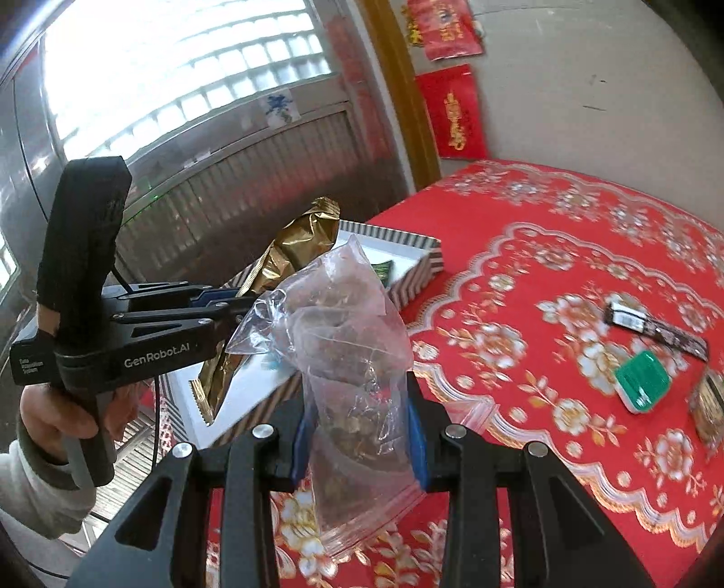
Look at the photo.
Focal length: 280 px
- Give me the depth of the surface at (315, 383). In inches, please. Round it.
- 4 in.
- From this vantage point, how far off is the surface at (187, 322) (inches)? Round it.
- 4 in.
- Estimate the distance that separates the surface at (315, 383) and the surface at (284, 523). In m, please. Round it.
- 0.14 m.
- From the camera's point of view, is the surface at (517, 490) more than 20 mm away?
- Yes.
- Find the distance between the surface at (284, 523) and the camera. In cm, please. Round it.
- 15 cm.
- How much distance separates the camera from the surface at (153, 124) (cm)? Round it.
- 33 cm.
